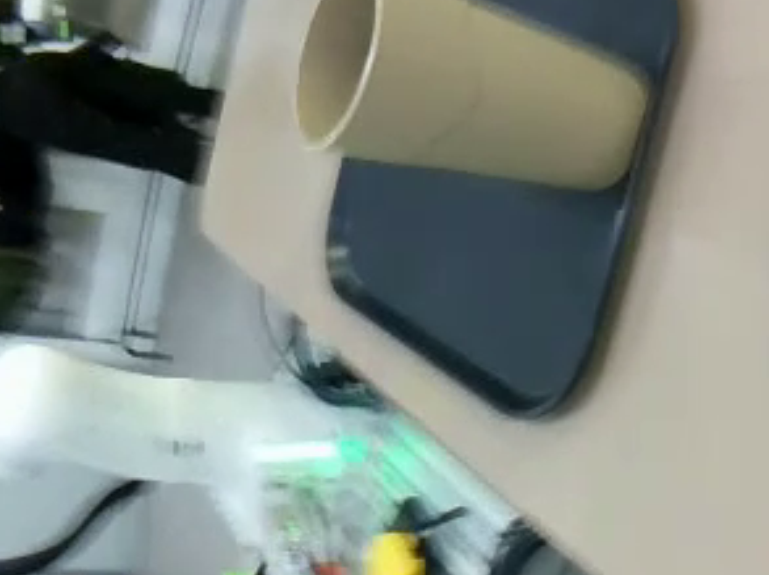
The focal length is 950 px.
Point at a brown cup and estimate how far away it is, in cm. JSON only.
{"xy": [418, 77], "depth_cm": 37.8}
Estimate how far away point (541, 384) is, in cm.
51.2
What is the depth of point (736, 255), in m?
0.411
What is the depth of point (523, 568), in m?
0.721
